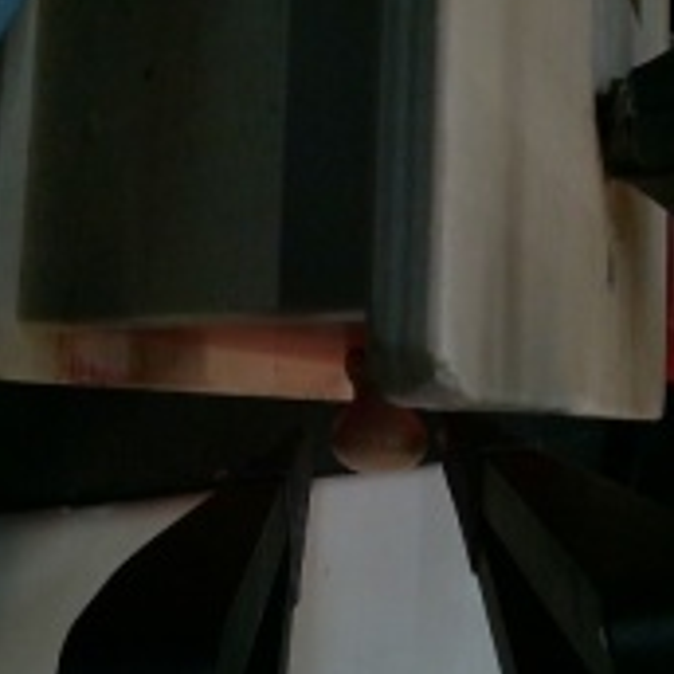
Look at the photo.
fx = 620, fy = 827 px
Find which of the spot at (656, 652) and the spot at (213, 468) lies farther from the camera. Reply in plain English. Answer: The spot at (213, 468) is more distant.
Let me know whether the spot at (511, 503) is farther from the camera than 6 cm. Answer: Yep.
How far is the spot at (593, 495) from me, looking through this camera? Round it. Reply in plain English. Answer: The spot at (593, 495) sits about 9 cm away.
